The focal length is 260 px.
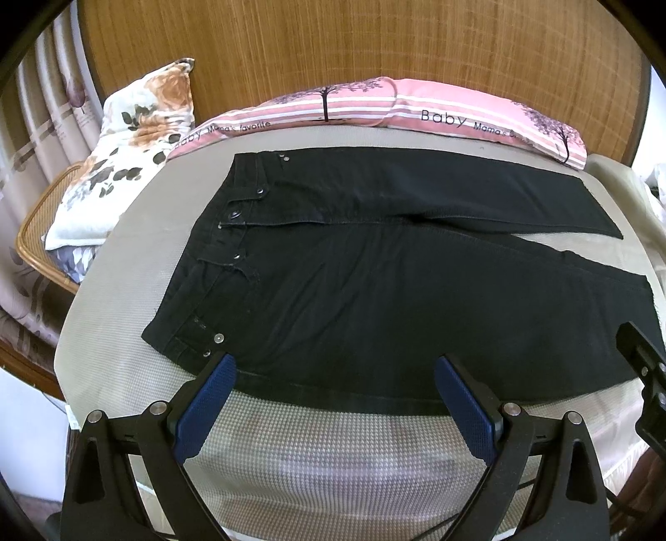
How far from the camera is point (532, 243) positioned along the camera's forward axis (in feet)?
0.846

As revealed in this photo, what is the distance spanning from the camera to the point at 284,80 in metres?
0.520

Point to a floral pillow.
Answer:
(133,141)

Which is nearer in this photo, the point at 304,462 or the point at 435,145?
the point at 304,462

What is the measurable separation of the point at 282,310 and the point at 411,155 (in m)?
0.330

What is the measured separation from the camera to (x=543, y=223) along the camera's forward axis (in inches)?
10.98

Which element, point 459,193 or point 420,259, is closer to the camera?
point 420,259

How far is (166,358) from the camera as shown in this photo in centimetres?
21.3

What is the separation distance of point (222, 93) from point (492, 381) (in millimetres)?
850

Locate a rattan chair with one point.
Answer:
(31, 232)

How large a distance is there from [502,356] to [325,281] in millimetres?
182

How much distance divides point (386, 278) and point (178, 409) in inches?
8.16

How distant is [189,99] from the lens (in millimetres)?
522

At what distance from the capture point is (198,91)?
0.520 meters

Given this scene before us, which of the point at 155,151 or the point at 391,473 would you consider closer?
the point at 391,473

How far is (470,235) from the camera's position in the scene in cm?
26.7

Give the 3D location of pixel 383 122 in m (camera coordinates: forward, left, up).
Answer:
(0.434, -0.099, 0.318)

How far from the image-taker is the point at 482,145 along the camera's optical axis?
0.413 meters

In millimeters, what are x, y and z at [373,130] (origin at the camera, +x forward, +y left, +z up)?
(441, -79, 298)
